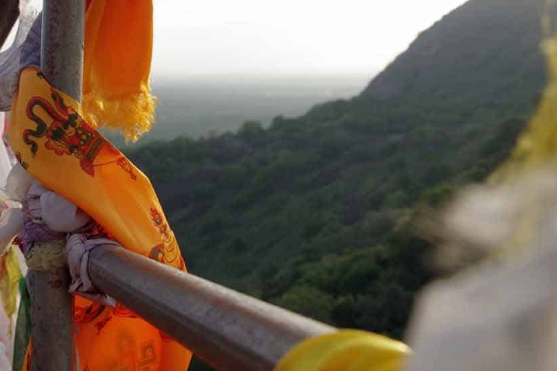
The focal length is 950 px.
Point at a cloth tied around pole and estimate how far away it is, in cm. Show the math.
Pixel: (40, 228)
Edges: (4, 213), (113, 300)
Size in pixels = sqrt((113 - 4)^2 + (300 - 213)^2) = 139 px
True size ≈ 16.7 cm
Distance = focal length * true size / size in pixels = 950 * 16.7 / 139 = 114.1 cm
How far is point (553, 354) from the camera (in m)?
0.51
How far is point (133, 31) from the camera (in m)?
1.27
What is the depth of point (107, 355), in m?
1.19
